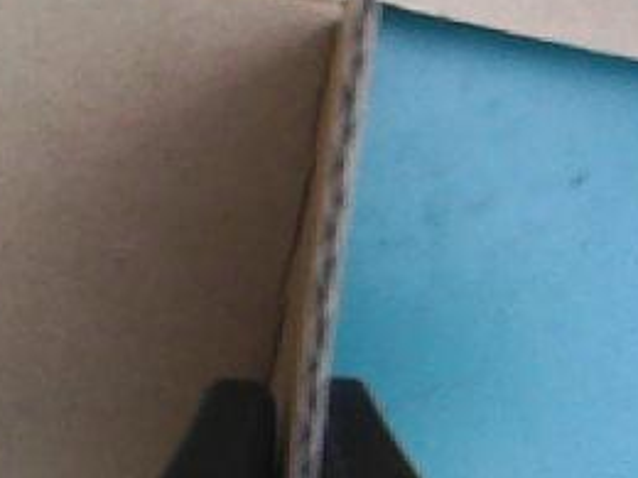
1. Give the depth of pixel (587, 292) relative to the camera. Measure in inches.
Around 7.9 inches
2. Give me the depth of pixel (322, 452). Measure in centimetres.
Around 10.2 centimetres
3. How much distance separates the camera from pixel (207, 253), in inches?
Around 7.4 inches
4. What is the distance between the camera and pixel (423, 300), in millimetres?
Around 196 millimetres
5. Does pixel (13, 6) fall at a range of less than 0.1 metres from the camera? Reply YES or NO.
NO
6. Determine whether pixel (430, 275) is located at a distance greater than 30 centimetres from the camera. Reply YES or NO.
NO
